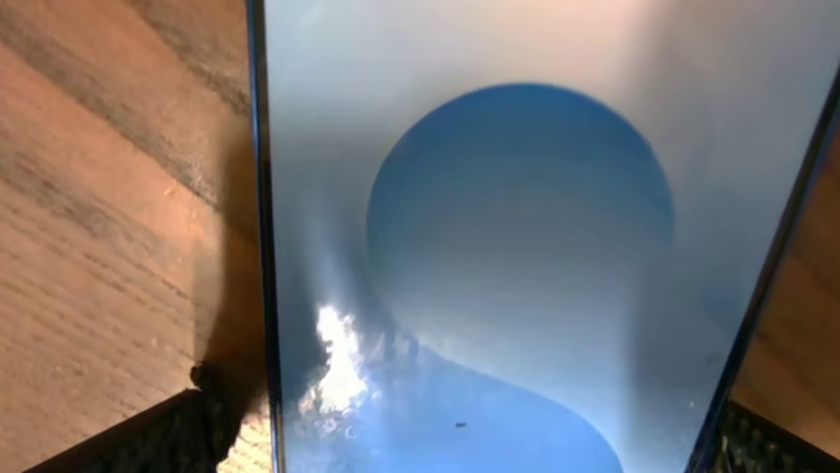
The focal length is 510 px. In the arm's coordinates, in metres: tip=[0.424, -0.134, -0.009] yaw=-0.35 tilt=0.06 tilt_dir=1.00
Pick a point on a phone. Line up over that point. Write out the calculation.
Phone: pixel (545, 125)
Where the gripper would land: (456, 422)
Offset right in the picture ~ 0.012 m
Offset up in the picture ~ 0.057 m
Picture right, in the arm's axes = (cos(yaw), sin(yaw)) = (cos(-0.35), sin(-0.35)) = (0.939, -0.343)
Picture up, in the arm's axes = (-sin(yaw), cos(yaw)) = (0.343, 0.939)
Move = offset right * picture right + offset up * picture up = 0.012 * (0.939, -0.343) + 0.057 * (0.343, 0.939) = (0.031, 0.049) m
Target = tip + move = (0.424, -0.134) + (0.031, 0.049) = (0.455, -0.085) m
Distance to move = sqrt(0.031**2 + 0.049**2) = 0.058 m
Lined up to begin with (within 0.02 m)? 0.058 >= 0.02, so no
